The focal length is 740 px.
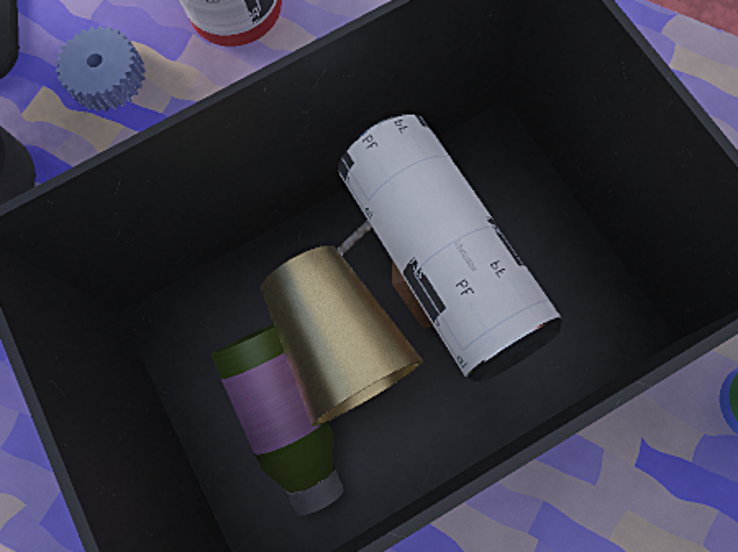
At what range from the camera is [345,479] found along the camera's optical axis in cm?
44.2

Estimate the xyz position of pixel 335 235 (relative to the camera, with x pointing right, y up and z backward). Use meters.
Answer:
(-0.022, 0.027, -0.480)

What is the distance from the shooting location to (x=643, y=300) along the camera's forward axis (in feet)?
1.50

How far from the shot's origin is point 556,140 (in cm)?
45.3

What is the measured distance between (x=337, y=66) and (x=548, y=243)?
19.5cm

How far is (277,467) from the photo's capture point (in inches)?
15.91

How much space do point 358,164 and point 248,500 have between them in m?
0.21

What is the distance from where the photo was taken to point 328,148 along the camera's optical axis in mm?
422

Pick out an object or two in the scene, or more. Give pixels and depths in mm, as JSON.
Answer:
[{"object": "cup", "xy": [335, 333], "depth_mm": 370}, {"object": "gear", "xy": [100, 69], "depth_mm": 500}]

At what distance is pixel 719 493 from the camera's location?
0.43 metres

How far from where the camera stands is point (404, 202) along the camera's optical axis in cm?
35.2

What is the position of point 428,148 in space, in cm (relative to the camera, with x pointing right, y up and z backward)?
(3.0, 6.4, -36.2)

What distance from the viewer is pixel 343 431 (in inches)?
17.65
